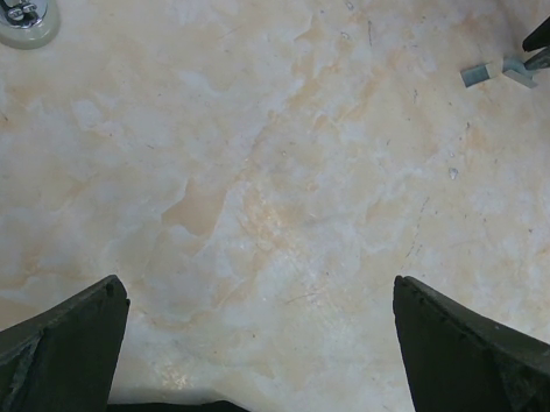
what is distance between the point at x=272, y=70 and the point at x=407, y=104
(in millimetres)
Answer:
108 mm.
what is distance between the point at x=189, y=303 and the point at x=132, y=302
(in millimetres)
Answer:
32 mm.
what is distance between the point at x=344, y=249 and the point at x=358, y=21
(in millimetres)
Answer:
165 mm.
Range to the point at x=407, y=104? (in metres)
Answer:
0.341 m.
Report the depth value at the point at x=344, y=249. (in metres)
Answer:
0.301 m.
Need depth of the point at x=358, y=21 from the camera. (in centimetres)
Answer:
33.4 cm.
